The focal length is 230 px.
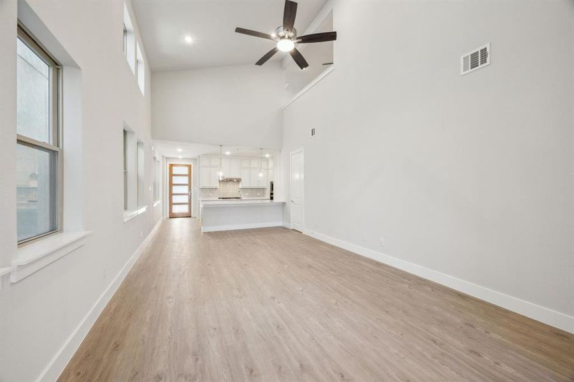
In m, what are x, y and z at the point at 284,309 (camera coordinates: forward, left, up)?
(2.29, 0.03, -1.18)

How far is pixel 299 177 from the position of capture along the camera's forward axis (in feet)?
21.0

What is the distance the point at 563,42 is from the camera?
1.94 meters

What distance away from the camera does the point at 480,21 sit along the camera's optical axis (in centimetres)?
245

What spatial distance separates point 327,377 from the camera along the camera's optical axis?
1.46 meters

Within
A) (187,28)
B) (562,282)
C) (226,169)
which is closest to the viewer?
(562,282)

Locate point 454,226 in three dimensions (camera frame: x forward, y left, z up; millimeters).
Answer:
(2723, -1985, -426)

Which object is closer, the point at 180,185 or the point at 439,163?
the point at 439,163

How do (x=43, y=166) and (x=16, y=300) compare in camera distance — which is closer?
(x=16, y=300)

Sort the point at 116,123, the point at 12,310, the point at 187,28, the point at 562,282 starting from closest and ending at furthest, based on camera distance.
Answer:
the point at 12,310 < the point at 562,282 < the point at 116,123 < the point at 187,28

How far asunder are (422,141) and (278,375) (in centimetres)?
309

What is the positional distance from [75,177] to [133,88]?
8.70 ft

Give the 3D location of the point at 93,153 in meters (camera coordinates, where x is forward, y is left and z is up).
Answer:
(2.08, 1.75, 0.34)

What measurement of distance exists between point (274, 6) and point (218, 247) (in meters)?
5.05

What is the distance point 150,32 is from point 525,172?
6.38 meters

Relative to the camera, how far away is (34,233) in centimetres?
153

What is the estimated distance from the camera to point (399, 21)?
3.40 meters

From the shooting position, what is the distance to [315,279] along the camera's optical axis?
120 inches

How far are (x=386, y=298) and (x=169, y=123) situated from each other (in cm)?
637

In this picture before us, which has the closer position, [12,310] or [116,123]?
[12,310]

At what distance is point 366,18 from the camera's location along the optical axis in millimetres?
4020

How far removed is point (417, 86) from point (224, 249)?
425 centimetres

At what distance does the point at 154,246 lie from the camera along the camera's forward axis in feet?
16.1
